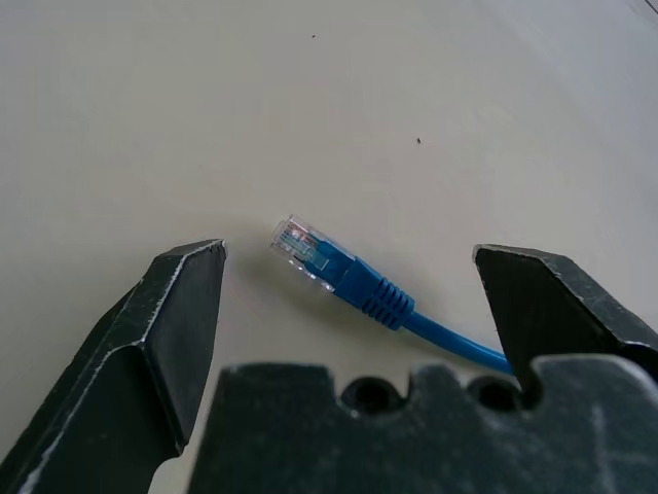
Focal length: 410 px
1. Which is the more faraway one, pixel (301, 279) or pixel (519, 268)?
pixel (301, 279)
2. Which is the more faraway one, pixel (325, 238) or pixel (188, 263)?
pixel (325, 238)
3. depth from camera for pixel (521, 318)
[millimetres]
82 mm
4. What's the 3D distance pixel (188, 263) to pixel (521, 318)? [millimetres]
66 mm
5. Please give distance of pixel (301, 279) from pixel (325, 238). [millimetres]
17 mm
6. Tell me the distance from the viewpoint to pixel (130, 314). [millimetres]
63 mm
7. What's the camera's distance to pixel (533, 352)? [millimetres]
77 mm
